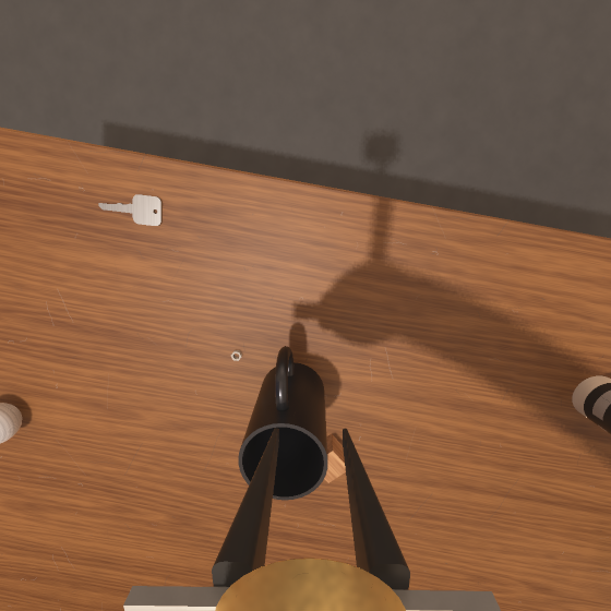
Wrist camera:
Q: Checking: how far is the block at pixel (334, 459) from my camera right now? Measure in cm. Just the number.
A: 33.1
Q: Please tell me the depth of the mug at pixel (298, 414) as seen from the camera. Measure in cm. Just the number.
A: 24.8
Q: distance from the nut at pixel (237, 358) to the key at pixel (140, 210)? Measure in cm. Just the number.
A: 17.0
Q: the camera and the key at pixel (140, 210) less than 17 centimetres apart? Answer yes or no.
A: no
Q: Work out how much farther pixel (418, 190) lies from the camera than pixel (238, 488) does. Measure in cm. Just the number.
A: 51.4
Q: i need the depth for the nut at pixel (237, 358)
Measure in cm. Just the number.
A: 33.4
